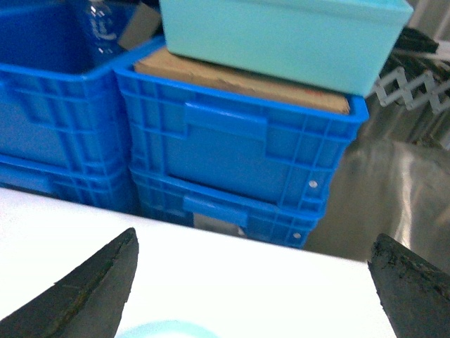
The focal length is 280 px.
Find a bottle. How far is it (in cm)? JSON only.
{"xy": [105, 48], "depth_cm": 65.7}
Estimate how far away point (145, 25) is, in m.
0.486
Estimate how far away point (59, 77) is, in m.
0.332
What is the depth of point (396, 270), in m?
0.087
